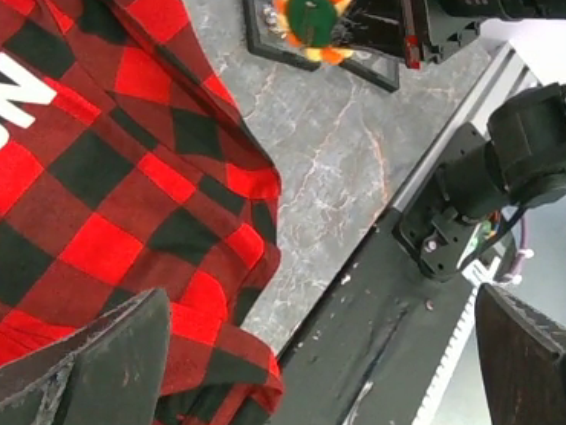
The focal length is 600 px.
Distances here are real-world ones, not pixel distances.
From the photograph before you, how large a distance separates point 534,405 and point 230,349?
274 mm

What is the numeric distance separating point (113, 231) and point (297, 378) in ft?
0.519

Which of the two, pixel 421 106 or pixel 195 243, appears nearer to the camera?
pixel 195 243

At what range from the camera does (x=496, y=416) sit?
0.415 ft

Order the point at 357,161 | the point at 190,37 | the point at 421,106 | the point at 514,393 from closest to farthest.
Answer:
the point at 514,393 → the point at 190,37 → the point at 357,161 → the point at 421,106

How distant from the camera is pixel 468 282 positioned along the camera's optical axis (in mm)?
550

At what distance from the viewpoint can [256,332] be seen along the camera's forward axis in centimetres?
41.0

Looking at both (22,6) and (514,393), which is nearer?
(514,393)

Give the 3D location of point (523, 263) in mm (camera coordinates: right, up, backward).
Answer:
(252, -54, -608)

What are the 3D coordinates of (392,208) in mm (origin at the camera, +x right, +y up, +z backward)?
(98, 3, -531)

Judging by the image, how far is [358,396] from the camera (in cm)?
43.2

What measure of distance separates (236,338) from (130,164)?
126mm

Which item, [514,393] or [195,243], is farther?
[195,243]

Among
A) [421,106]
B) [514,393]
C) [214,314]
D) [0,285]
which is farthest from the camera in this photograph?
[421,106]

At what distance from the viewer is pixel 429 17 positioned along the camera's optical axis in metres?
0.320

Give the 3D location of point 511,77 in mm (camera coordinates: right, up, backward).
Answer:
(291, 172, -745)

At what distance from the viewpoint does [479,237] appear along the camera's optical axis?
0.570m

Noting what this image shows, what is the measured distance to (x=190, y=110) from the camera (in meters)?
0.442

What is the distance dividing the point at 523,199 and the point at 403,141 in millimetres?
145

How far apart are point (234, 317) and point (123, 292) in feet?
0.263

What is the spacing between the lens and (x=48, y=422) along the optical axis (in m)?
0.085

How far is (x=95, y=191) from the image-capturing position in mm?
375

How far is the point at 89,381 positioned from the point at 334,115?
17.94 inches
